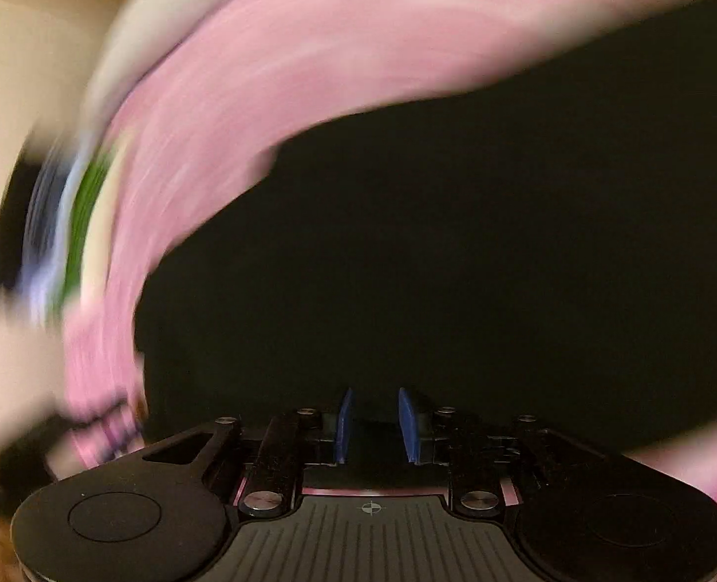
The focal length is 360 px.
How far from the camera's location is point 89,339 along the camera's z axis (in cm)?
45.1

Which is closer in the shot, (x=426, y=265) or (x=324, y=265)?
(x=426, y=265)

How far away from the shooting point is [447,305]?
177 millimetres

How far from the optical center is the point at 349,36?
27.6 cm

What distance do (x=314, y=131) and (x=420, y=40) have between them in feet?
0.361

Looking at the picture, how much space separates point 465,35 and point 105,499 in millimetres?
299

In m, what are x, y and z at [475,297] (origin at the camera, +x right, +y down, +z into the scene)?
(0.056, 0.003, 0.171)

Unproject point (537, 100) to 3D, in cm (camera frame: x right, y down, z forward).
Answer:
(9.8, -10.7, 16.7)

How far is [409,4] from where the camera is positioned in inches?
9.70

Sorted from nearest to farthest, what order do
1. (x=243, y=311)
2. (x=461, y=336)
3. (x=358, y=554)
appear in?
1. (x=358, y=554)
2. (x=461, y=336)
3. (x=243, y=311)

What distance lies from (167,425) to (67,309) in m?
0.470

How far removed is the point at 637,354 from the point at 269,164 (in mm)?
280

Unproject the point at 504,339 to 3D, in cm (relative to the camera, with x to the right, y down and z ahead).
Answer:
(6.7, 2.2, 15.9)

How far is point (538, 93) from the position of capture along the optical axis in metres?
0.167

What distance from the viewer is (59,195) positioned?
16.76 inches

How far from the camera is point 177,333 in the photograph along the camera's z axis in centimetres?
29.5

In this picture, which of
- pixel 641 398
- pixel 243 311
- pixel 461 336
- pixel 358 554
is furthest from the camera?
pixel 243 311

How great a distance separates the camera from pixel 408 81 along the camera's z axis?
0.225 m

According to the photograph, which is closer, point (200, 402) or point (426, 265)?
point (426, 265)

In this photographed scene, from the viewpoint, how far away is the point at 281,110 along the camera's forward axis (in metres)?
0.298

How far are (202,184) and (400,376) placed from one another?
28.6cm

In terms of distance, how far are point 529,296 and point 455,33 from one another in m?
0.199
